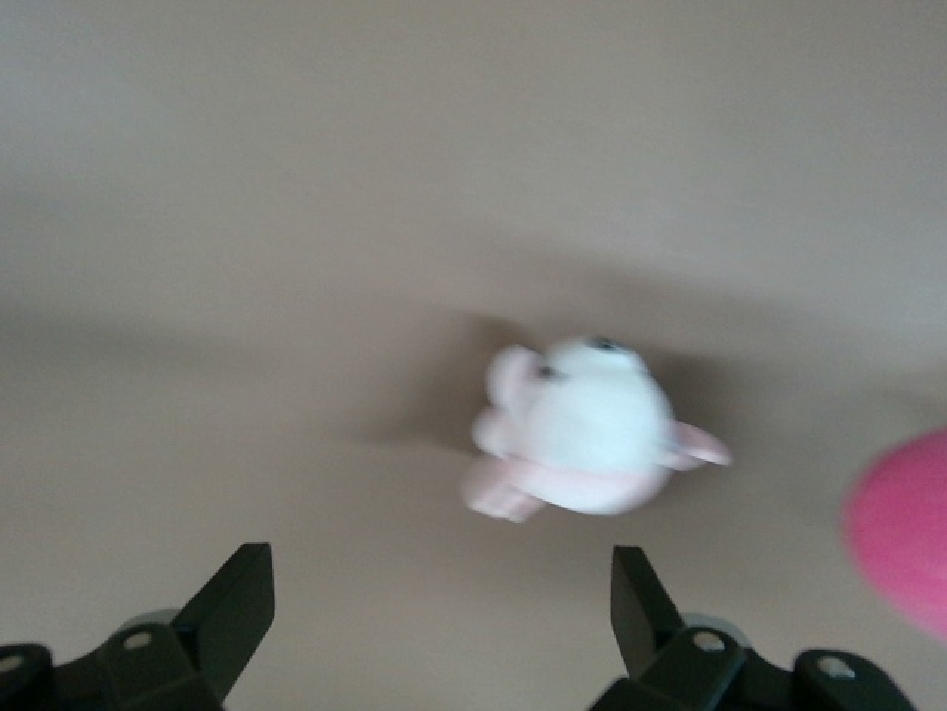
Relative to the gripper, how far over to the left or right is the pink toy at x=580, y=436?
0.069 m to the right
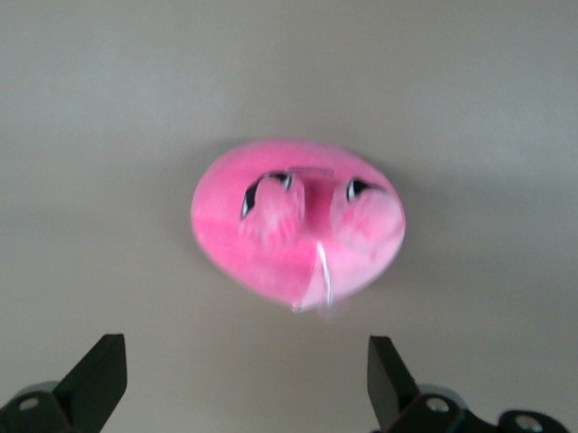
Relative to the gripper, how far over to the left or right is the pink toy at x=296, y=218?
0.026 m to the right
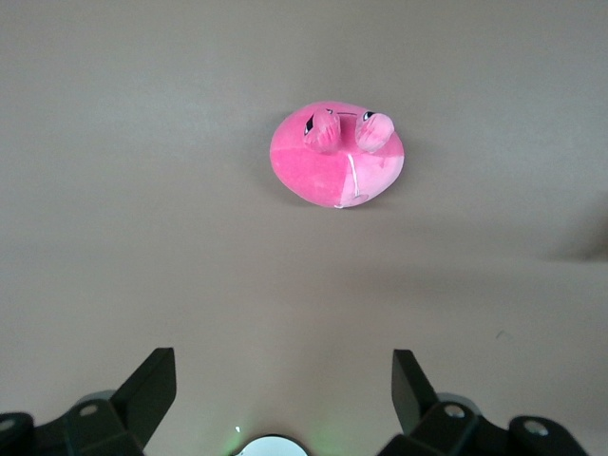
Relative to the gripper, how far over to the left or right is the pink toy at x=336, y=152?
0.047 m to the right
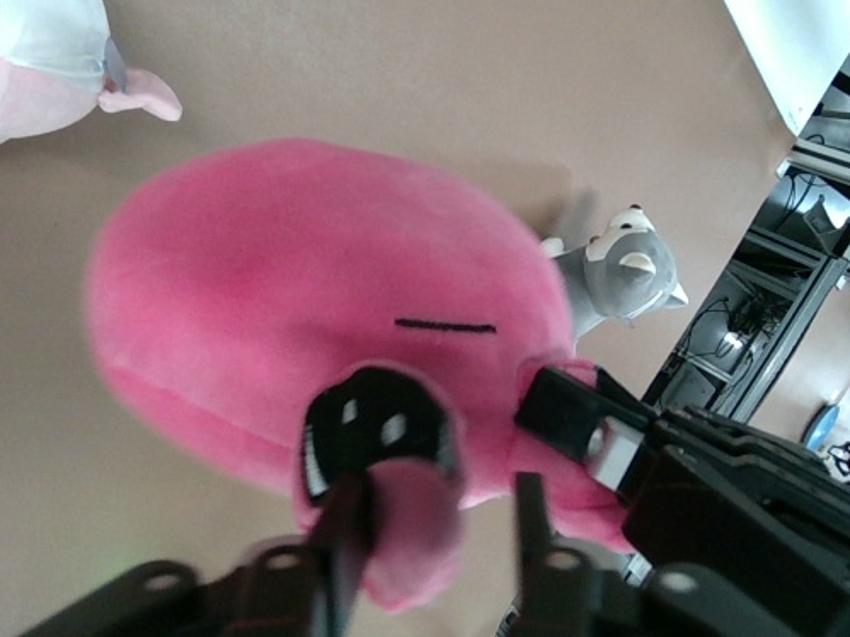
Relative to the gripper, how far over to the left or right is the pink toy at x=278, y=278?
0.057 m to the left
